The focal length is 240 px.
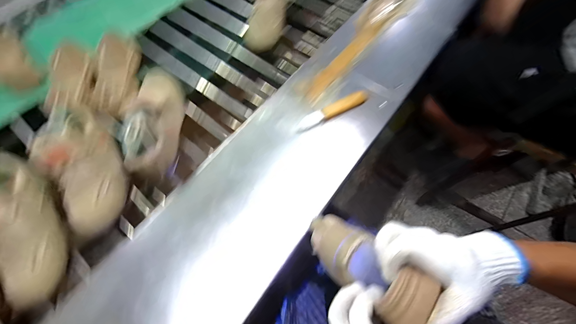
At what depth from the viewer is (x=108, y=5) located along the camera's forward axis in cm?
76.9

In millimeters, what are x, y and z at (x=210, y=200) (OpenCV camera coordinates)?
(-146, 72, 461)

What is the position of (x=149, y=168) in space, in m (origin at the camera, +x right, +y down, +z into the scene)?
(-0.255, 0.012, 0.448)

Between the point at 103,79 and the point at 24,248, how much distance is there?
15.64 inches

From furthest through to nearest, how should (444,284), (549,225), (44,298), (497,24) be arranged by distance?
1. (549,225)
2. (497,24)
3. (44,298)
4. (444,284)

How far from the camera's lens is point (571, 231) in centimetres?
99.4

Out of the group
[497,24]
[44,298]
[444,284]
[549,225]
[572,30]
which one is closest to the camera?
[444,284]

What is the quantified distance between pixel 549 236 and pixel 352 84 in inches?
48.40

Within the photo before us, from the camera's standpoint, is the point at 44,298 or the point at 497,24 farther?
the point at 497,24

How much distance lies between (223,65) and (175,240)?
0.433m

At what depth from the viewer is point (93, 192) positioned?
1.424ft

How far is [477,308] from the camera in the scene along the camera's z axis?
26.5 cm

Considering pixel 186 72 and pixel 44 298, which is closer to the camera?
pixel 44 298

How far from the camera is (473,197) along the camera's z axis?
120.5 cm

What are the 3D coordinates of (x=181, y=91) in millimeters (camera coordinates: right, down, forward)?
(-252, -169, 580)

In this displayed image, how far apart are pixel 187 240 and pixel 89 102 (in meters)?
0.402

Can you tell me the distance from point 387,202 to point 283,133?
83.4 cm

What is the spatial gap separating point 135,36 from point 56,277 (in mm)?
611

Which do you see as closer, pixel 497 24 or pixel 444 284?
pixel 444 284

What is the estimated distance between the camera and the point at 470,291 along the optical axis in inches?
10.59

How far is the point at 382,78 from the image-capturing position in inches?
22.67

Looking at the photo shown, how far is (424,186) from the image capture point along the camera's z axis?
1.181 m

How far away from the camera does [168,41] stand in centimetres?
67.8
